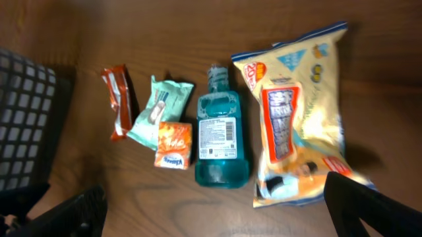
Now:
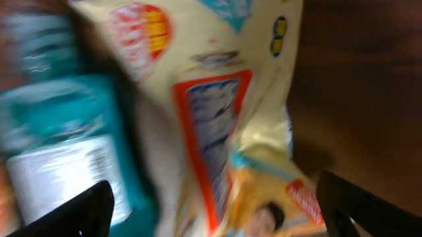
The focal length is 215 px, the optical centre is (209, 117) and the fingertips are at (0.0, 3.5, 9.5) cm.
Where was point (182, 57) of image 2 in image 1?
[268, 80]
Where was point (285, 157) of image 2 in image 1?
[334, 148]
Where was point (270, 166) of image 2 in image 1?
[318, 147]
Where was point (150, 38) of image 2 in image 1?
[257, 74]
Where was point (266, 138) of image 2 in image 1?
[322, 135]
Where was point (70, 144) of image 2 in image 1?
[220, 118]
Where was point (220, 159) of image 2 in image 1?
[279, 125]
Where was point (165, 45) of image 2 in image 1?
[262, 76]
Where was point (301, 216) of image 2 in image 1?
[328, 171]
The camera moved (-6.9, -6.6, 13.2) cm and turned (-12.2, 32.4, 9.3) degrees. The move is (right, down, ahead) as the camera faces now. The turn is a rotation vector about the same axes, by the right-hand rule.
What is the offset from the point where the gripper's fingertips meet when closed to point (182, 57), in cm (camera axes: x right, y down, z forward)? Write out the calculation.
Match in image 1: (268, 80)
Lens distortion: too large to triangulate
Estimated depth ≈ 10.0 cm
Right of the camera = (x - centre x) * depth / focal length = (182 - 209) * 10.0 / 215 = -1.3 cm
Down from the camera = (y - centre y) * depth / focal length = (57 - 117) * 10.0 / 215 = -2.8 cm
Offset = (right, down, depth) - fingertips = (-1.3, -2.8, 10.0) - (0.0, 3.5, 9.5) = (-1.3, -6.3, 0.5) cm
Would closing now pinch that exact spot? no
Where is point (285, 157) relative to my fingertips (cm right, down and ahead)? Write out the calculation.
Match in image 1: (334, 148)
Lens distortion: small
With the camera's turn undone = (334, 148) rotated by (12.2, -32.4, -9.3) degrees = (200, 91)
Shift in x = 200 - 285 = -85 px
Pixels from centre = 200 - 209 = -9 px
Depth = (focal length * move right - pixels from centre * move ahead) / shift = (215 * (-6.9) - (-9) * 13.2) / (-85) = (-1483.5 - (-118.8)) / (-85) = -1364.7 / (-85) = 16.1 cm
Right of the camera = (x - centre x) * depth / focal length = (285 - 209) * 16.1 / 215 = 5.7 cm
Down from the camera = (y - centre y) * depth / focal length = (157 - 117) * 16.1 / 215 = 3.0 cm
Offset = (right, down, depth) - fingertips = (5.7, 3.0, 16.1) - (0.0, 3.5, 9.5) = (5.7, -0.5, 6.6) cm
Would closing now pinch that exact spot? no
